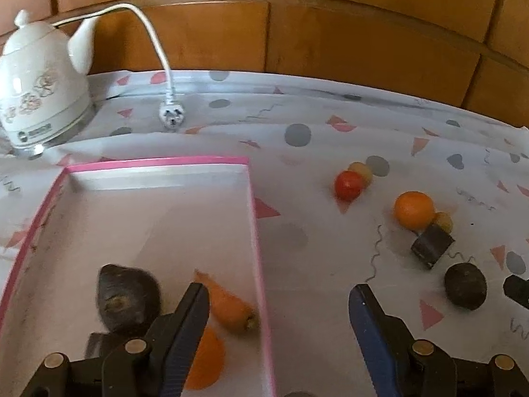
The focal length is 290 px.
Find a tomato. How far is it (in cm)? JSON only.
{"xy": [348, 186], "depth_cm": 26.9}
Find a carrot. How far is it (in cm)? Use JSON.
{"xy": [231, 312], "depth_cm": 16.6}
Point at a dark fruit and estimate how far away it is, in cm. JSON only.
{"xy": [465, 281], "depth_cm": 20.1}
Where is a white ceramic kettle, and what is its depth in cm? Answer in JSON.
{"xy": [42, 102], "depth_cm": 25.8}
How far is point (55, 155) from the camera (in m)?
0.276
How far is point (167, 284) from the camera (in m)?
0.192
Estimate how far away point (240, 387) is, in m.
0.149
